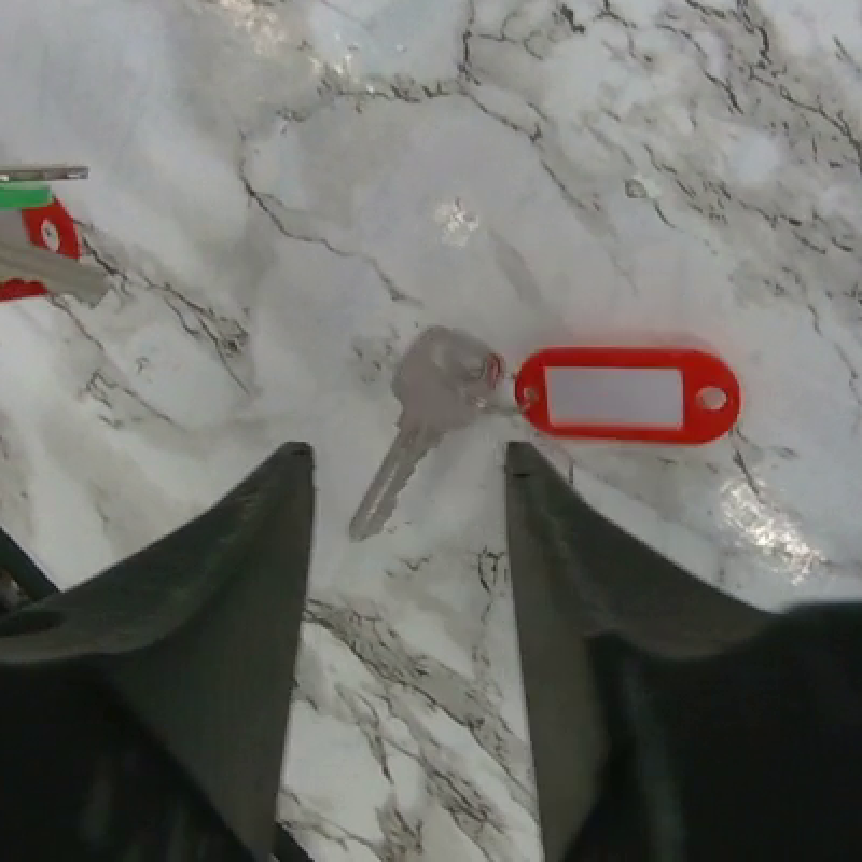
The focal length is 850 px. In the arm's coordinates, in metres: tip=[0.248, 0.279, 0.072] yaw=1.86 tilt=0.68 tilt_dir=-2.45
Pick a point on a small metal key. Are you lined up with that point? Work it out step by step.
Small metal key: pixel (447, 376)
Where the gripper would land if lowered straight down: (487, 373)
Error right in the image ≈ -0.010 m
Error up in the image ≈ -0.001 m
Image right, in the arm's axes = (cos(yaw), sin(yaw)) = (cos(1.86), sin(1.86)) = (-0.285, 0.958)
Image up, in the arm's axes = (-sin(yaw), cos(yaw)) = (-0.958, -0.285)
Move = error right × image right + error up × image up = -0.010 × (-0.285, 0.958) + (-0.001) × (-0.958, -0.285) = (0.004, -0.009) m
Goal = tip + move = (0.248, 0.279) + (0.004, -0.009) = (0.252, 0.270) m
Length of the move = √(0.004² + (-0.009)²) = 0.010 m
Lined up (within 0.02 m)? 0.010 < 0.02, so yes
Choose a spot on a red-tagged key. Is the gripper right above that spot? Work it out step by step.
Red-tagged key: pixel (666, 397)
Where the gripper would land if lowered straight down: (487, 373)
Error right in the image ≈ 0.042 m
Error up in the image ≈ -0.003 m
Image right, in the arm's axes = (cos(yaw), sin(yaw)) = (cos(1.86), sin(1.86)) = (-0.285, 0.958)
Image up, in the arm's axes = (-sin(yaw), cos(yaw)) = (-0.958, -0.285)
Move = error right × image right + error up × image up = 0.042 × (-0.285, 0.958) + (-0.003) × (-0.958, -0.285) = (-0.009, 0.041) m
Goal = tip + move = (0.248, 0.279) + (-0.009, 0.041) = (0.239, 0.320) m
Length of the move = √((-0.009)² + 0.041²) = 0.042 m
Lined up (within 0.02 m)? 0.042 ≥ 0.02, so no
